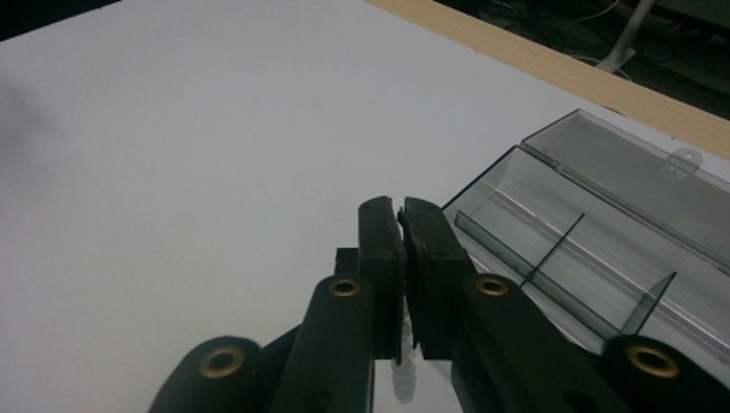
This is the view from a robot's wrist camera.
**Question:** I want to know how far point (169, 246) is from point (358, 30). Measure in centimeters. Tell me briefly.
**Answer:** It's about 32.7 cm.

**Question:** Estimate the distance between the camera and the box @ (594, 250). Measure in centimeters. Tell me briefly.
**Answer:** Around 26.0 cm.

